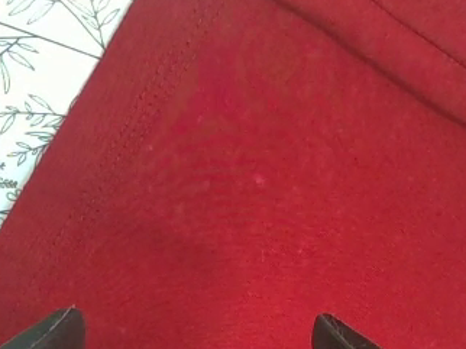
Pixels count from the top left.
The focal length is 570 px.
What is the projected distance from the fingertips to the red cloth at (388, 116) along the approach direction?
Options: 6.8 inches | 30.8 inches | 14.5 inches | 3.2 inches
3.2 inches
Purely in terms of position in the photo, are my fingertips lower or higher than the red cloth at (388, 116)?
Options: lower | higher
lower
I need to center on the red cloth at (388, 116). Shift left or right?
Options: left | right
right
